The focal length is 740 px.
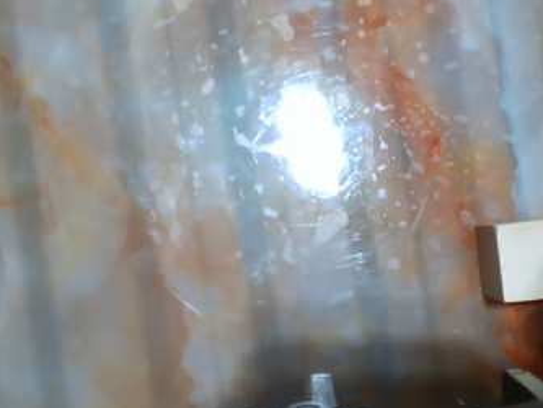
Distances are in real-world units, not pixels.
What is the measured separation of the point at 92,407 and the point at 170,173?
0.332 feet

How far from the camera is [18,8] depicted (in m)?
0.314

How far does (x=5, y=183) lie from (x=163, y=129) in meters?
0.069

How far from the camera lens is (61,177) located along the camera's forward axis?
310mm

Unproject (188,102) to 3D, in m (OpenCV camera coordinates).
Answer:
(-0.035, -0.043, 0.310)

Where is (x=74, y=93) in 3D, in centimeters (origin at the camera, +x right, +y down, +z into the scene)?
(-8.2, -4.6, 31.2)

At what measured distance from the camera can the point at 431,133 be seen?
0.307 meters

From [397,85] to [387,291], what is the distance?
0.086m

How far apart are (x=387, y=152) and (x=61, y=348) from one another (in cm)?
15.8

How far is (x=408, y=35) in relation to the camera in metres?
0.309

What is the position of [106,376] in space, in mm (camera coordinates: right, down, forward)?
(-68, 71, 305)

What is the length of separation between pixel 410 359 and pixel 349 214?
0.214 ft

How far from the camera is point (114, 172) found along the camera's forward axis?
0.309 meters

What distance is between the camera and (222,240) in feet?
1.007

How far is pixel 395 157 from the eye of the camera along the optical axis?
30.7cm

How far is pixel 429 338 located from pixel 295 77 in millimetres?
122

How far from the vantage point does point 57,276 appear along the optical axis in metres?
0.308

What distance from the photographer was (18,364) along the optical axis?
0.306 meters
